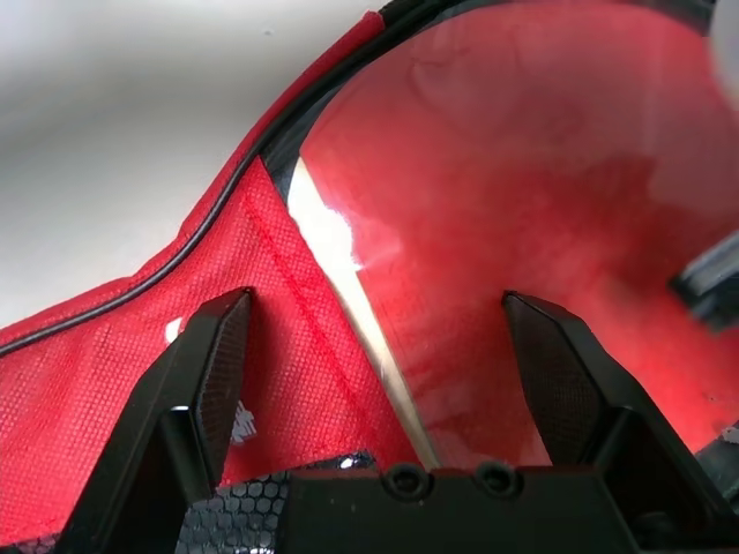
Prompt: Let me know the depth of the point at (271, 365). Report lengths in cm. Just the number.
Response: 13.3

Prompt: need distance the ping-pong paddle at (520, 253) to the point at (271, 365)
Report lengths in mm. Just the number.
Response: 81

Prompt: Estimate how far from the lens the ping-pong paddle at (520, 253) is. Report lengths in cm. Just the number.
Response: 13.6

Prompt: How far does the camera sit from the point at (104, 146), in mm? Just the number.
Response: 136

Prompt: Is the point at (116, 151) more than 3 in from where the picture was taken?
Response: Yes.

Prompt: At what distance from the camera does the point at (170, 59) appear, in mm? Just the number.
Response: 137

